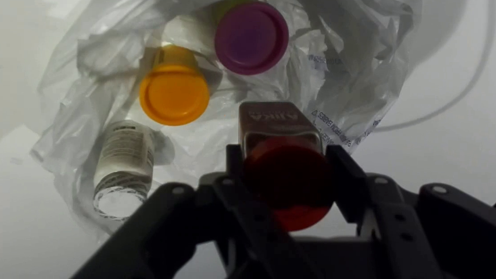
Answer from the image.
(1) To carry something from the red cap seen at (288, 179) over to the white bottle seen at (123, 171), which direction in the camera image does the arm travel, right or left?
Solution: left
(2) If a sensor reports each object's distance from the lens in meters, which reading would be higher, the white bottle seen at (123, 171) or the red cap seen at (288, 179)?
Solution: the white bottle
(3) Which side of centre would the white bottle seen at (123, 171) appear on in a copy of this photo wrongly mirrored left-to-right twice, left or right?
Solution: left
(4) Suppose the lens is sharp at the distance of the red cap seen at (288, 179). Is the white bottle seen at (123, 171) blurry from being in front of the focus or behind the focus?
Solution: behind the focus
